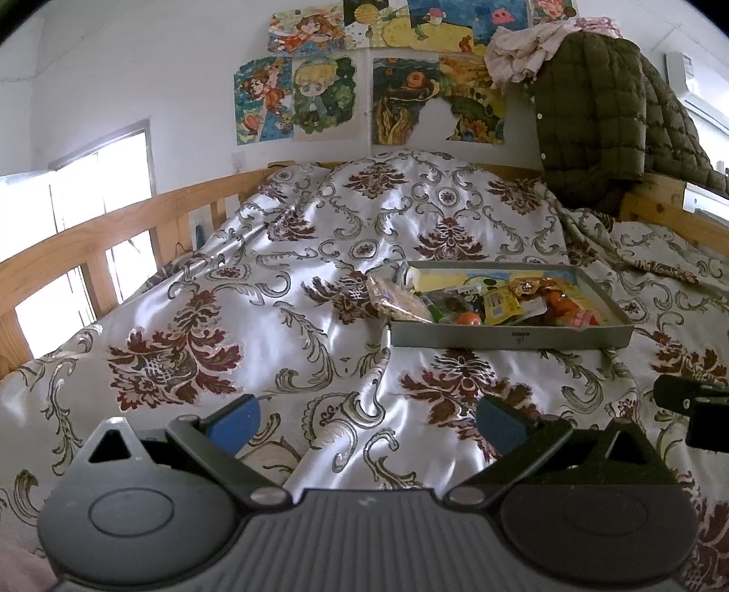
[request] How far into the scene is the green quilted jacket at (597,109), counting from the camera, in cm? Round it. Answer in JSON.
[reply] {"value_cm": 67}
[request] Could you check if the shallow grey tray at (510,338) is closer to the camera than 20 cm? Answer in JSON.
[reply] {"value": false}
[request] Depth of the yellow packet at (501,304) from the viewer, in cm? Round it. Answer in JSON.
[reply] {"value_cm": 45}
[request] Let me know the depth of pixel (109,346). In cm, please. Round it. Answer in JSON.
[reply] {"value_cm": 30}
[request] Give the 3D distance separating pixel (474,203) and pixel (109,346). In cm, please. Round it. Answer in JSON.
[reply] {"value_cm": 83}
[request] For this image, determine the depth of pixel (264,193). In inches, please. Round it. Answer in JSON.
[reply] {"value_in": 33}
